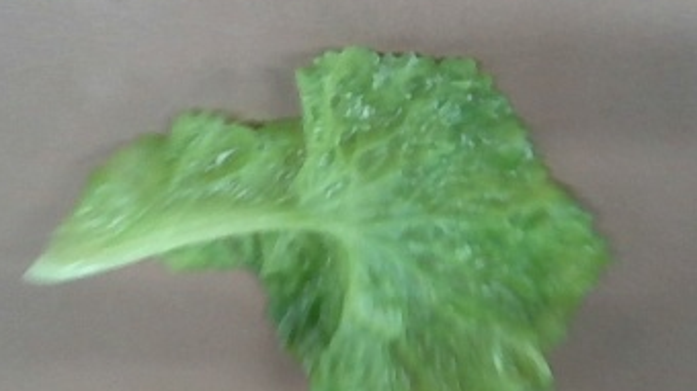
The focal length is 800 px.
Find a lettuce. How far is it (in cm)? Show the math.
Position in the image: (363, 254)
Endpoints: (169, 125), (558, 341)
Size in pixels = √((558 - 169)² + (341 - 125)²) = 445 px
True size ≈ 14.4 cm
Depth = focal length · true size / size in pixels = 800 · 14.4 / 445 = 25.9 cm
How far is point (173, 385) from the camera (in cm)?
28.0
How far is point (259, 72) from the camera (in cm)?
24.7
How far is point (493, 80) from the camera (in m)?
0.25
